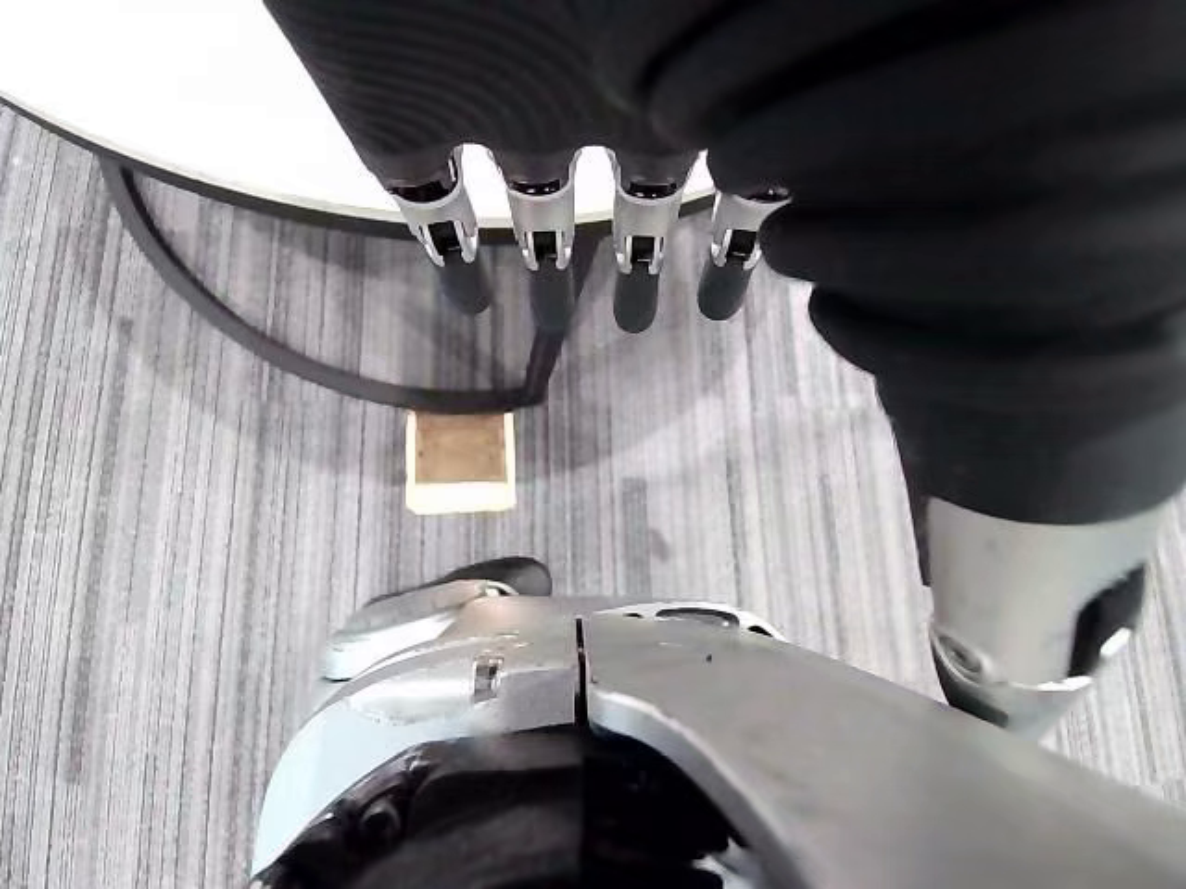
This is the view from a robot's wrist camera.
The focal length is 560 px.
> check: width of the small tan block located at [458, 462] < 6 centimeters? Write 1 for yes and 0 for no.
0
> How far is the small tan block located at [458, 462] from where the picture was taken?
Somewhere near 585 millimeters.
